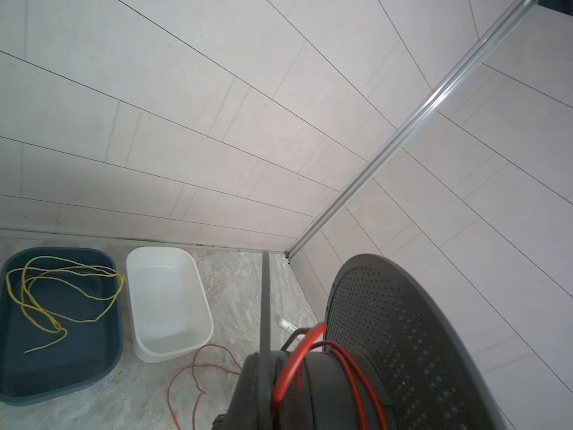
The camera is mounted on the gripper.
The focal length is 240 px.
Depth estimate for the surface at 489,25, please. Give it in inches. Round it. 28 inches
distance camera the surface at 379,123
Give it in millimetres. 769 millimetres
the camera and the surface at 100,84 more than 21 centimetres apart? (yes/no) Yes
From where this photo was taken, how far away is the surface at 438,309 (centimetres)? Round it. 9 centimetres
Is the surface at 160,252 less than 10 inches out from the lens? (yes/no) No
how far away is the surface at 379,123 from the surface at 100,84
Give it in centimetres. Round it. 70 centimetres
